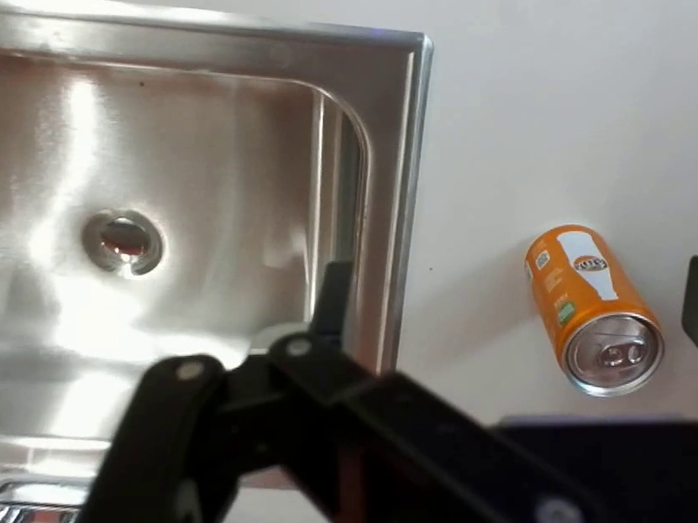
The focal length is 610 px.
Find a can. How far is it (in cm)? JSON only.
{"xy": [599, 320], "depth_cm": 31.5}
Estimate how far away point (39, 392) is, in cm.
52.7
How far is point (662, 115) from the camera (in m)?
0.373
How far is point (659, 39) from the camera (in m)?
0.355
